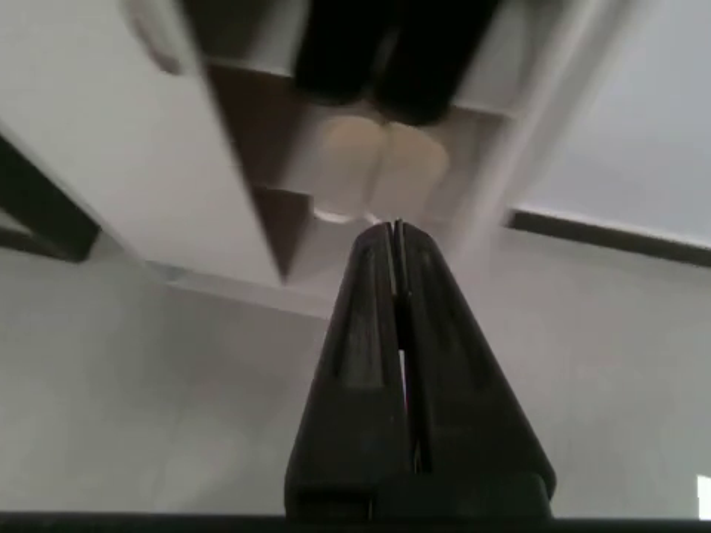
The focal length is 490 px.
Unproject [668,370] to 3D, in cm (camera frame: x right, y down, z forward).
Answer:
(67.6, 22.6, 103.1)

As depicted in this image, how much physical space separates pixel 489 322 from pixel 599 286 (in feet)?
0.882

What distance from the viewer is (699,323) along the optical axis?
1059 millimetres

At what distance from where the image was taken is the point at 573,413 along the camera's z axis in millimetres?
1013

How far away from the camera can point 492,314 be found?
1.087 meters

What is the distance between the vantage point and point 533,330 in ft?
3.522

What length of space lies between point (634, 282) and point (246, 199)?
935mm

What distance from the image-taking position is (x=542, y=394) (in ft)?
3.378

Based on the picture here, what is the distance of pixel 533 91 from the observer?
367 millimetres

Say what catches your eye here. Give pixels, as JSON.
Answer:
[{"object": "dark baseboard", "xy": [658, 243]}, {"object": "cream slippers", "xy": [384, 156]}]

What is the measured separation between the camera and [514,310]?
1088mm

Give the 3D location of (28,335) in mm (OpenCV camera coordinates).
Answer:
(-718, 152, 1064)

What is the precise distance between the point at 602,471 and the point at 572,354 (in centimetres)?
24.0

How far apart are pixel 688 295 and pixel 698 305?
0.099 feet

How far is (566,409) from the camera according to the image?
101.7 cm
